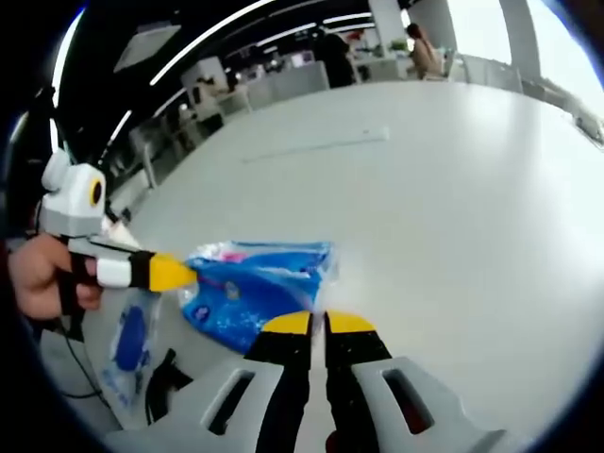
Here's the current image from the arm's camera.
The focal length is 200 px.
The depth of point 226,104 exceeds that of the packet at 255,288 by 2130 millimeters.
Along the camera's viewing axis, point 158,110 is 2900 millimeters out.
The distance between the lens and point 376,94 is 508 millimeters.
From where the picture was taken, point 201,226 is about 272 millimeters away.
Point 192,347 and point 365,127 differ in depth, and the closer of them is point 192,347.
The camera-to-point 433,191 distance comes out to 187 millimeters.
